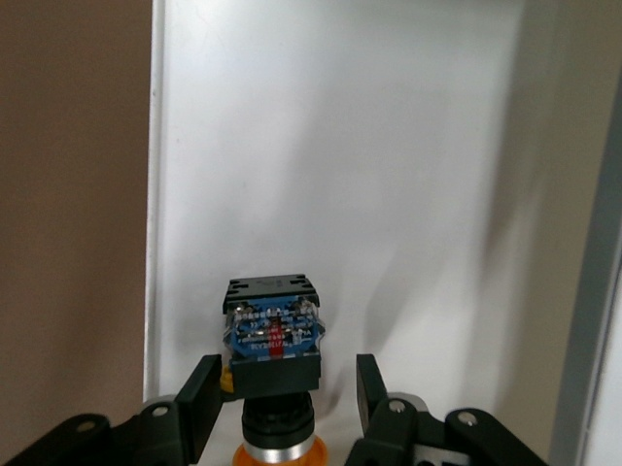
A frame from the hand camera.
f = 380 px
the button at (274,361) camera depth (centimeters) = 12.5
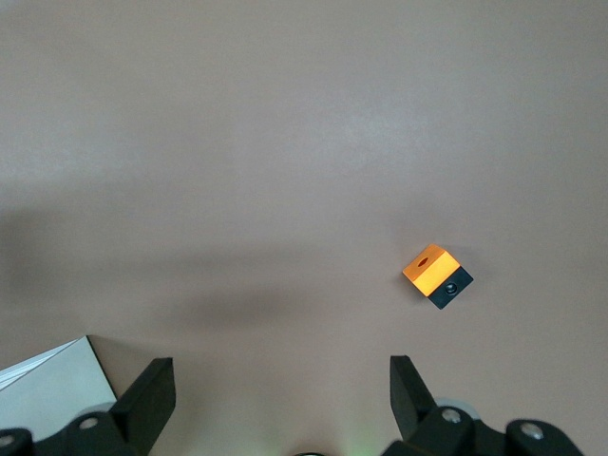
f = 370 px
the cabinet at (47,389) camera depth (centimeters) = 54.5
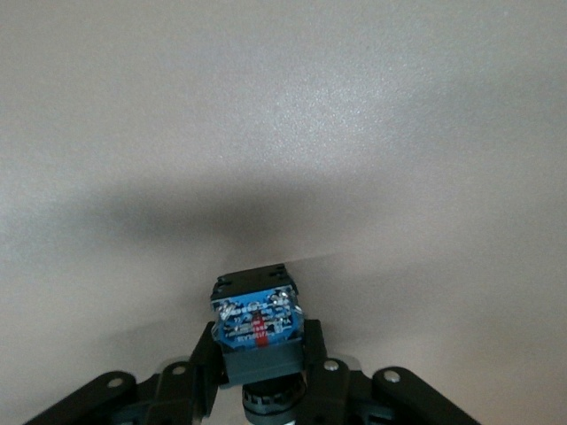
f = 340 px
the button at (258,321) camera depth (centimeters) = 14.3
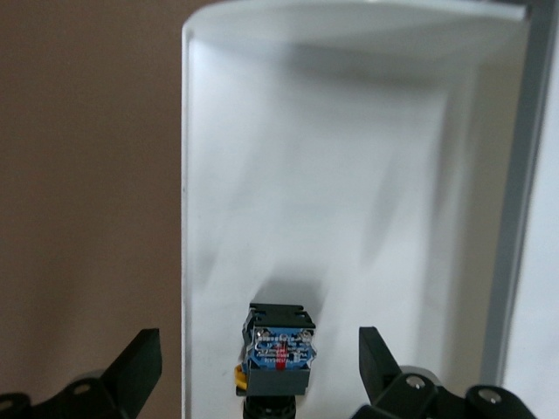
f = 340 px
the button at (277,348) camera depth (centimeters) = 16.8
